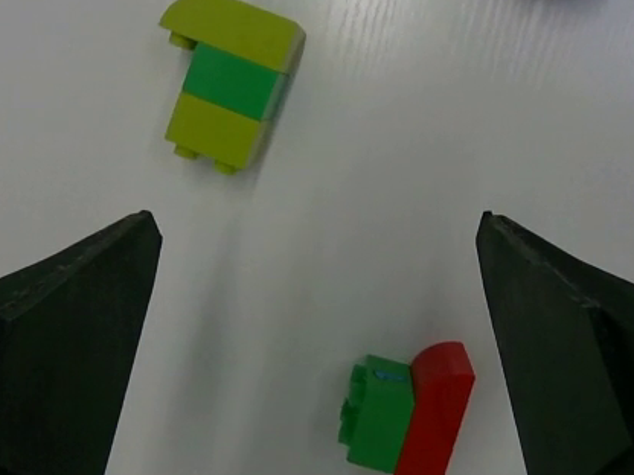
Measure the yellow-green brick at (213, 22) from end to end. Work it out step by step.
True span ~ 5.0 cm
Endpoints: (166, 10), (300, 45)
Span in the image = sqrt((300 - 166)**2 + (45 - 10)**2) = 138 px
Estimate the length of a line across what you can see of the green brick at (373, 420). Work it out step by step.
True span ~ 4.1 cm
Endpoints: (361, 465), (391, 361)
Span in the image = sqrt((391 - 361)**2 + (465 - 361)**2) = 108 px
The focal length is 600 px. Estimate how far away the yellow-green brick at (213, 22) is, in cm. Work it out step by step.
Depth = focal length * true span / span in the image = 600 * 5.0 / 138 = 21.7 cm
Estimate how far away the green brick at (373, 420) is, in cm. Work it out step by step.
Depth = focal length * true span / span in the image = 600 * 4.1 / 108 = 22.8 cm
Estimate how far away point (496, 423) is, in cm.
25.5
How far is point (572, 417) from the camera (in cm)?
9.2
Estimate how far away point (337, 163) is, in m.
0.247
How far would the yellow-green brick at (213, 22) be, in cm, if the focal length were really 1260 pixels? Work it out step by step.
Depth = focal length * true span / span in the image = 1260 * 5.0 / 138 = 45.7 cm
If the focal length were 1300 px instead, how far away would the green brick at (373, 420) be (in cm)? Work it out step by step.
Depth = focal length * true span / span in the image = 1300 * 4.1 / 108 = 49.4 cm
